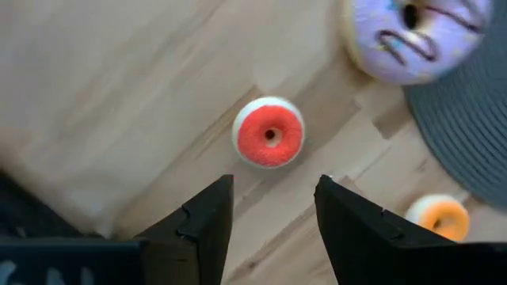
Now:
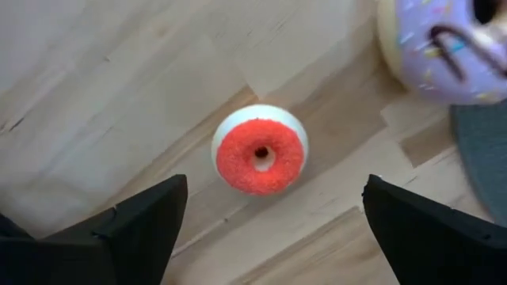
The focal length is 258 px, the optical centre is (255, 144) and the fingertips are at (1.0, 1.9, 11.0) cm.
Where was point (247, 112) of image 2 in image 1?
[257, 102]
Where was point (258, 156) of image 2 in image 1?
[268, 138]
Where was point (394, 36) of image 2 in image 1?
[355, 39]
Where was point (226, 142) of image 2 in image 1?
[245, 124]
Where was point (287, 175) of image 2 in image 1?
[292, 147]
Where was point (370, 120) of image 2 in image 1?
[348, 104]
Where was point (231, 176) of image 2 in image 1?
[250, 151]
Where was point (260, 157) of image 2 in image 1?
[269, 138]
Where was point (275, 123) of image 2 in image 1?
[279, 107]
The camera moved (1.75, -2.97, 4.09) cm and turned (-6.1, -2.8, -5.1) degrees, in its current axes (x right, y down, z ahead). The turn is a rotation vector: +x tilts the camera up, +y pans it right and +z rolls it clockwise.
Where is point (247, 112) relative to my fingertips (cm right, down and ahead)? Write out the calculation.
Same point in image 1: (257, 102)
Lens distortion: small
Corrected for the turn = (257, 102) rotated by (6.1, 2.8, 5.1) degrees = (275, 74)
Parallax in y = 74 - 112 = -38 px
Pixels from centre = 74 - 144 = -70 px
Depth = (focal length * move down - pixels from centre * move ahead) / parallax = (258 * (-2.97) - (-70) * 4.09) / (-38) = (-766.26 - (-286.3)) / (-38) = -479.96 / (-38) = 12.6 cm
Right of the camera = (x - centre x) * depth / focal length = (247 - 255) * 12.6 / 258 = -0.4 cm
Down from the camera = (y - centre y) * depth / focal length = (112 - 144) * 12.6 / 258 = -1.6 cm
From the fingertips = (right, down, depth) - fingertips = (-0.4, -1.6, 12.6) - (1.0, 1.9, 11.0) = (-1.4, -3.5, 1.6) cm
Would the fingertips close on that exact spot? no
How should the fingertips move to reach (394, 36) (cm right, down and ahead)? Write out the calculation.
Same point in image 1: (355, 39)
Lens distortion: small
Corrected for the turn = (355, 39) rotated by (6.1, 2.8, 5.1) degrees = (386, 13)
Parallax in y = 13 - 36 = -23 px
Pixels from centre = 13 - 144 = -131 px
Depth = (focal length * move down - pixels from centre * move ahead) / parallax = (258 * (-2.97) - (-131) * 4.09) / (-23) = (-766.26 - (-535.79)) / (-23) = -230.47 / (-23) = 10.0 cm
Right of the camera: about 5.5 cm
Down from the camera: about -4.3 cm
From the fingertips = (right, down, depth) - fingertips = (5.5, -4.3, 10.0) - (1.0, 1.9, 11.0) = (4.5, -6.2, -1.0) cm
Would the fingertips close on that exact spot? no
